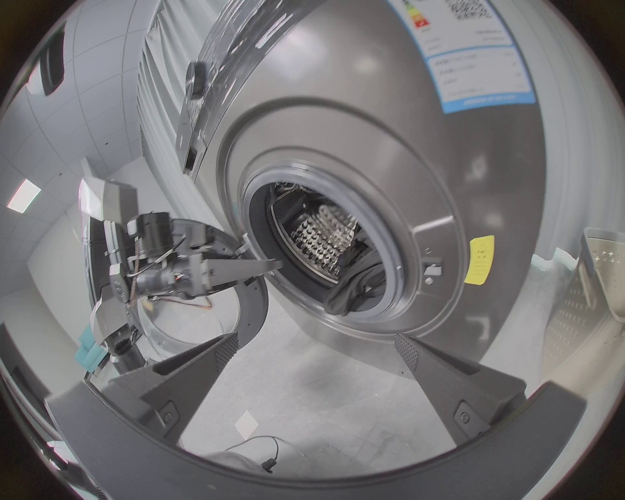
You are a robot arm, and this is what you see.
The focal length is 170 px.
Which is farther away in this picture, the surface at x=167, y=228 or the surface at x=243, y=285? Format: JSON Answer: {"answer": "surface at x=243, y=285"}
Guess how far the surface at x=158, y=250 is from the lens. Measure in cm. Format: JSON Answer: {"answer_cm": 18.2}
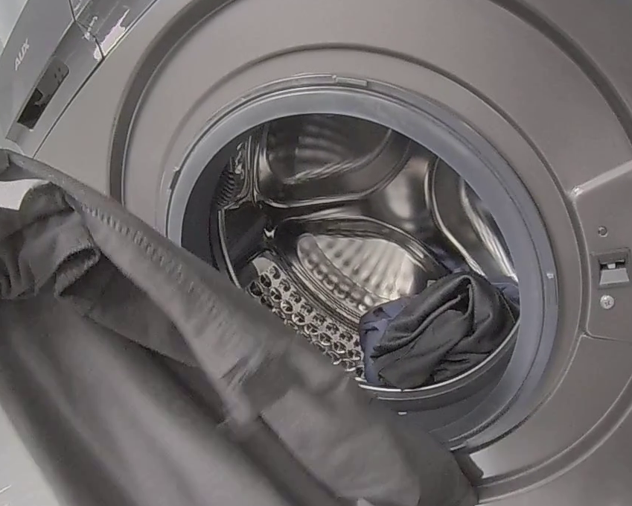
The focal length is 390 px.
Which is farther away in this picture, the surface at x=439, y=87 or the surface at x=7, y=92? Format: JSON Answer: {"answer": "surface at x=7, y=92"}
Guess how far the surface at x=213, y=5 is from the lens. Measure in cm. Format: JSON Answer: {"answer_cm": 22.9}
